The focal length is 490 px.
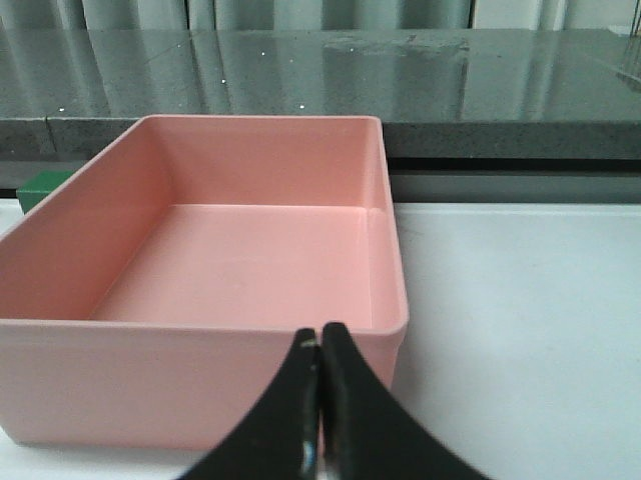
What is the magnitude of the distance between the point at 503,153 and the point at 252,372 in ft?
1.273

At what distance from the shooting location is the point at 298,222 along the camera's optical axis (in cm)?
50.9

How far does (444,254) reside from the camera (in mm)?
465

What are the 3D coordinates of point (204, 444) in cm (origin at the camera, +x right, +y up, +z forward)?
(-6.3, -12.2, 28.0)

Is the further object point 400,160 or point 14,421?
point 400,160

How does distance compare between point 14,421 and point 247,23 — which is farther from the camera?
point 247,23

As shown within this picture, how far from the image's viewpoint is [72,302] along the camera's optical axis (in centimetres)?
36.2

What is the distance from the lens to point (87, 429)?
10.91 inches

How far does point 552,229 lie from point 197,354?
0.402 m

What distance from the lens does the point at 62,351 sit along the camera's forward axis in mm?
240

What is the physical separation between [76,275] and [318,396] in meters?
0.333

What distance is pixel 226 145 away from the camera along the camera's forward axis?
0.507 metres

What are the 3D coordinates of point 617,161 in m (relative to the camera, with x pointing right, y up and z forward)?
(0.323, 0.072, 0.536)

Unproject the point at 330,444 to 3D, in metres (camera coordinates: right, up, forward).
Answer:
(0.002, -0.040, 0.092)

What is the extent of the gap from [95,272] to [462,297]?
0.297 m

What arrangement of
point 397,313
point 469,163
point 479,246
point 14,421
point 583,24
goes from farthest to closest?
point 583,24 → point 469,163 → point 479,246 → point 14,421 → point 397,313

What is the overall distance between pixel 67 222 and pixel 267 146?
0.691ft

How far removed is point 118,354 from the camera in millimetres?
239

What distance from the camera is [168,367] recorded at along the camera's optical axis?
24.3cm

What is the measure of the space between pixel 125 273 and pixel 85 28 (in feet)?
3.040

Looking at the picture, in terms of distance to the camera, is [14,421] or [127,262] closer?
[14,421]

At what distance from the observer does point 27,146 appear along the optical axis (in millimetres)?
538

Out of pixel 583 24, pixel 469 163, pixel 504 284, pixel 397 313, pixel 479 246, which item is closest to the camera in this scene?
pixel 397 313
